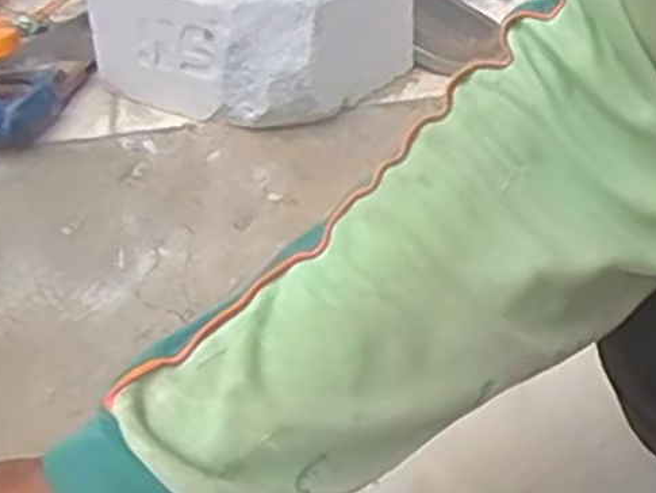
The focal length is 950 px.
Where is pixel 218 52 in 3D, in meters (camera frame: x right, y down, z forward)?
(-0.079, -0.142, 0.696)

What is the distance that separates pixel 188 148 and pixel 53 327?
175 millimetres

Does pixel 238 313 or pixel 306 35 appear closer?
pixel 238 313

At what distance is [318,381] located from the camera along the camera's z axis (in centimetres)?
32.2

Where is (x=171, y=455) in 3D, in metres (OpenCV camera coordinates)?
(-0.049, 0.066, 0.304)

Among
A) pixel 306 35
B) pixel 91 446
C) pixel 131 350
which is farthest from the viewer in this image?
pixel 306 35

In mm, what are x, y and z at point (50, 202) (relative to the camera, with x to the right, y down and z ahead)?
(-195, -31, 683)

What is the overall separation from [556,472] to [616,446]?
1.53 inches

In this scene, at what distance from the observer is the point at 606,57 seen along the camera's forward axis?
32.2cm

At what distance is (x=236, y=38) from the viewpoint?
68.2 centimetres

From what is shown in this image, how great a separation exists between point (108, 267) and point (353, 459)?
0.352 m

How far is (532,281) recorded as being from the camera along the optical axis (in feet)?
1.089

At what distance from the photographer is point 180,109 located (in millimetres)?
739

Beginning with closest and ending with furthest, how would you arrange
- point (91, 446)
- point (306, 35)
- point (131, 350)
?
point (91, 446) < point (131, 350) < point (306, 35)

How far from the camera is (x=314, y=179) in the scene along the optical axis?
70.1 centimetres

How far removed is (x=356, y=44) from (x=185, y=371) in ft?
1.489

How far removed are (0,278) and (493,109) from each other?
0.420m

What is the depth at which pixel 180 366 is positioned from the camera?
1.059 feet

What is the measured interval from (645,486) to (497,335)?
9.69 inches

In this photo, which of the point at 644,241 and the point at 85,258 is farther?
the point at 85,258

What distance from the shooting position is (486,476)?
0.542m

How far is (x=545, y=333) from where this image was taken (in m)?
0.345
